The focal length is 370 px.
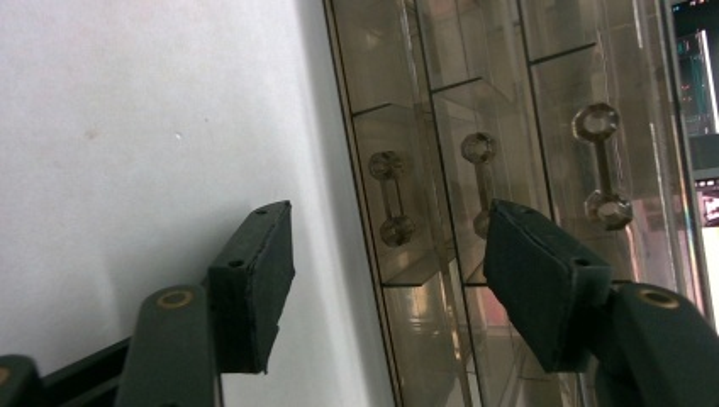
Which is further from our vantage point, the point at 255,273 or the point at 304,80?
the point at 304,80

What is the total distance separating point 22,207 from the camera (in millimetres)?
63

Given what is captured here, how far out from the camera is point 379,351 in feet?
0.498

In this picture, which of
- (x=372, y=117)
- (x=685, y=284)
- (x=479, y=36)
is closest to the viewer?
(x=685, y=284)

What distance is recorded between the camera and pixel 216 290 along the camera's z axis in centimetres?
6.0

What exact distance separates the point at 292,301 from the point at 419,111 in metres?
0.080

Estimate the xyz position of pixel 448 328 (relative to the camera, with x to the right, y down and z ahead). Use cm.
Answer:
(3.4, 4.8, 14.1)

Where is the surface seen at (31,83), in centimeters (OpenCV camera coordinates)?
(-5.9, -2.2, 6.6)

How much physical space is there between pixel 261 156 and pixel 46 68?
2.10 inches

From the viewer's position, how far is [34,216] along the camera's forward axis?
6.4cm

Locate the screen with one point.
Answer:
(697,68)

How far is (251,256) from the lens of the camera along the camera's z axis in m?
0.063

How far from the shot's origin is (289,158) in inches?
4.81

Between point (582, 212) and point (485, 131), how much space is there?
0.039m

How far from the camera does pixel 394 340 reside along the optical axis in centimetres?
15.3

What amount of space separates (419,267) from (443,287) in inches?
0.46

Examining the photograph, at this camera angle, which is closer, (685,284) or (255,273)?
(255,273)

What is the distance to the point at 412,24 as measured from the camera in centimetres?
13.2
